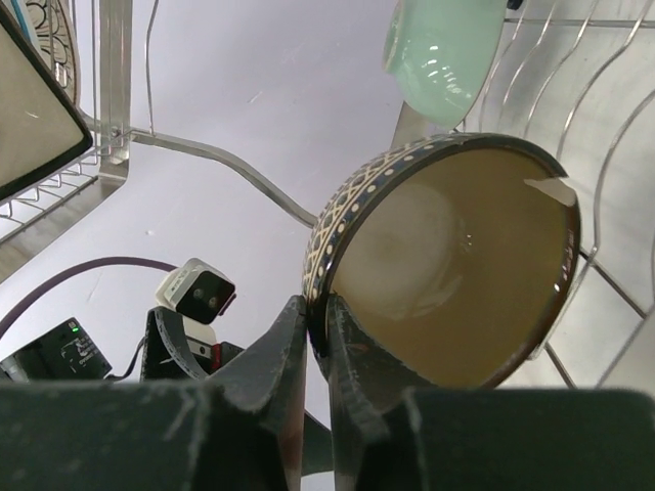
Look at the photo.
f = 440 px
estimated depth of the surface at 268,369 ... 84 mm
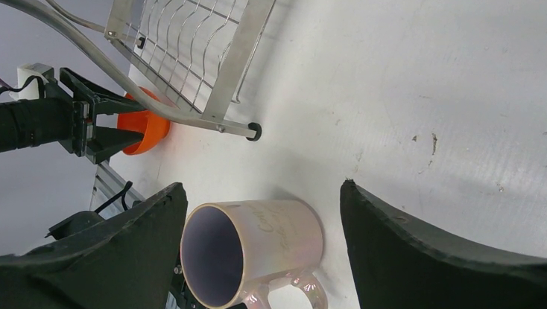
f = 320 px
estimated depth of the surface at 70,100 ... 393 mm
